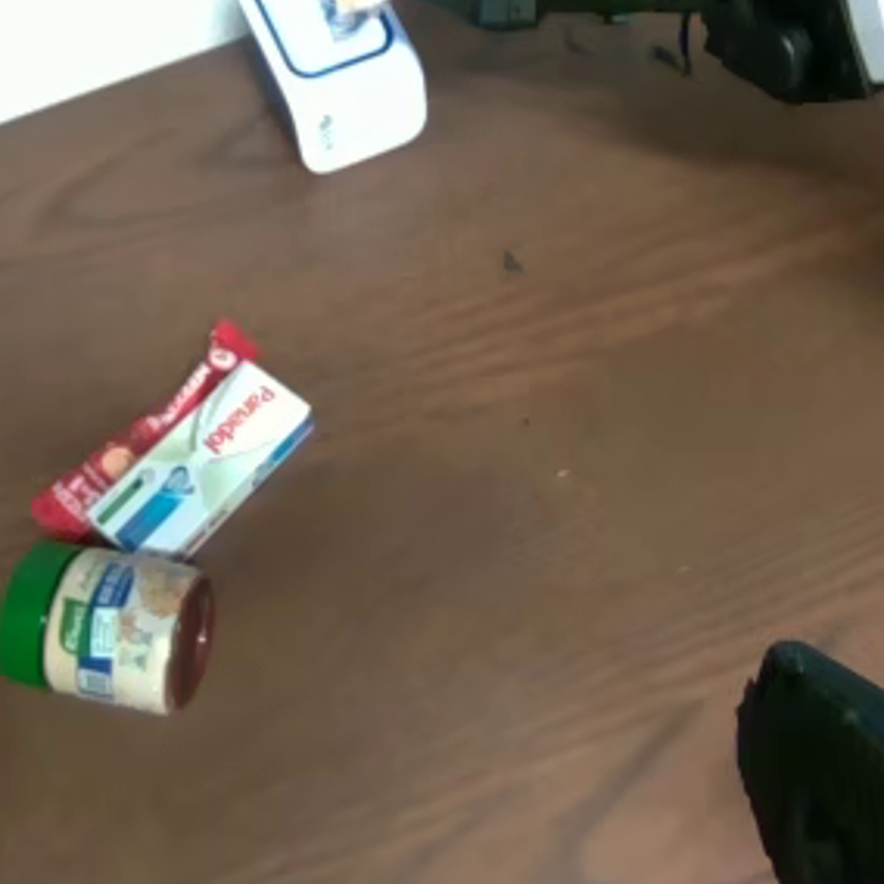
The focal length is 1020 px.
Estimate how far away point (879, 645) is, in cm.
47.7
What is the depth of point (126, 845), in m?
0.459
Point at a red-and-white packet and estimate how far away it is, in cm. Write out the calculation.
Pixel: (66, 499)
Opposite edges: (45, 531), (248, 338)
Size in pixels = sqrt((248 - 45)**2 + (531 - 338)**2) = 280 px
Real size ~ 15.5 cm
Distance = focal length * real size / size in pixels = 1020 * 15.5 / 280 = 56.5 cm
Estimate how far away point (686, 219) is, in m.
0.623
